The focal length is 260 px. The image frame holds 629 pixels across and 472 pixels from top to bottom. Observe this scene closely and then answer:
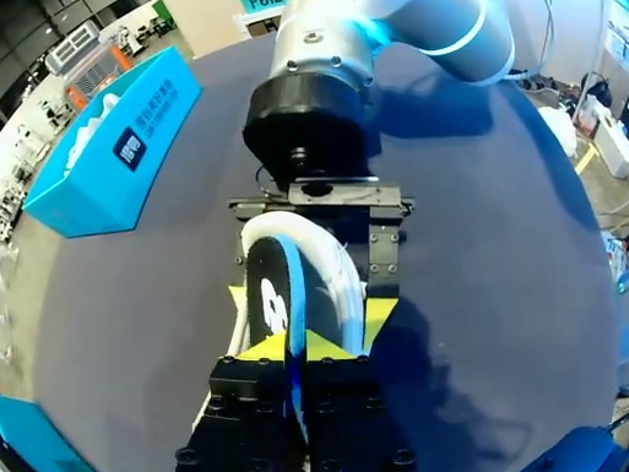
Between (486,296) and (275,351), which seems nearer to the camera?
(275,351)

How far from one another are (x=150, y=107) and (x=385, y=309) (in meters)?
0.457

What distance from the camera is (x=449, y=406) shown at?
0.155 metres

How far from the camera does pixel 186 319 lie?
0.785 feet

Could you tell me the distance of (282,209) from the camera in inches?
7.08

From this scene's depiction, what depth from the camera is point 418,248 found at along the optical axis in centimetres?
22.4

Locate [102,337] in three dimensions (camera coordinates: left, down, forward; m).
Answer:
(0.289, 0.143, 0.247)

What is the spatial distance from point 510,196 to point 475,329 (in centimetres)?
14.9

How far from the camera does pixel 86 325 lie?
26.2cm

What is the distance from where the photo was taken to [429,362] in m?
0.177

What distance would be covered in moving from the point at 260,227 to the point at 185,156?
1.098 feet

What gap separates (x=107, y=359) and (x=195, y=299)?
0.176m

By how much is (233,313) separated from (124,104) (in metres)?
0.352

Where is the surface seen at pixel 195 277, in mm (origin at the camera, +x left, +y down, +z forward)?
(130, 46, 260)

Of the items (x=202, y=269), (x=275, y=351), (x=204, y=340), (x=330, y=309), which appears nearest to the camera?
(x=275, y=351)

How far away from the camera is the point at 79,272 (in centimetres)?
31.6

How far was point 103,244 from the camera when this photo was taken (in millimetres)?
328

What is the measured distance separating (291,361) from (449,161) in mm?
267

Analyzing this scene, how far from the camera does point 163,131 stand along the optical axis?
37.9 cm

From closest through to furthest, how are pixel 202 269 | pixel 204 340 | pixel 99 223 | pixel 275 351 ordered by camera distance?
1. pixel 275 351
2. pixel 204 340
3. pixel 202 269
4. pixel 99 223

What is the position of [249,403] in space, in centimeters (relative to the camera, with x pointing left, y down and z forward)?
(2.0, 5.5, 7.0)

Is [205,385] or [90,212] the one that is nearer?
[205,385]

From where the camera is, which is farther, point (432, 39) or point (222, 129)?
point (222, 129)
